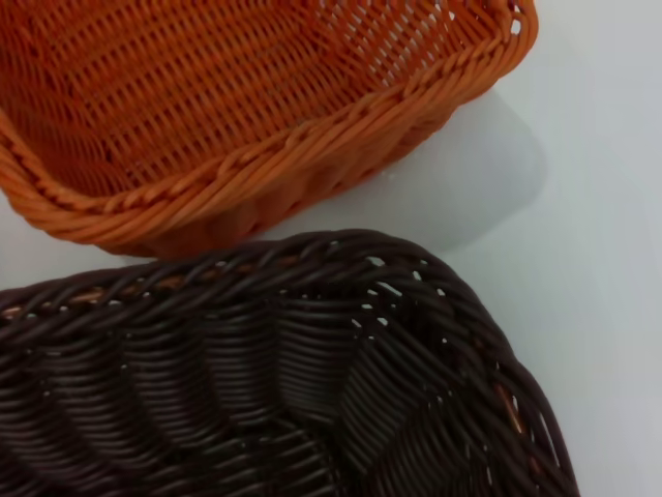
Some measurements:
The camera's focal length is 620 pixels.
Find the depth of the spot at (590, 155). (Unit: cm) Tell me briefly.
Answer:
The distance between the lens and the spot at (590, 155) is 31.0 cm.
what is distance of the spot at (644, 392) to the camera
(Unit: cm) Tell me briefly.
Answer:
The estimated depth of the spot at (644, 392) from the camera is 25.5 cm.
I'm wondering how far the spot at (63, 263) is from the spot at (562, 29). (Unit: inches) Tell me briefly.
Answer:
From the spot at (562, 29) to the spot at (63, 263) it is 11.0 in.
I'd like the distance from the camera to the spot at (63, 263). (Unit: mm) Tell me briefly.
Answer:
The range from the camera to the spot at (63, 263) is 281 mm.
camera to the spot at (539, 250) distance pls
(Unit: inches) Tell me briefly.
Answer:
The estimated depth of the spot at (539, 250) from the camera is 11.1 in.
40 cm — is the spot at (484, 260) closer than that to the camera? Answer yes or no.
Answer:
yes
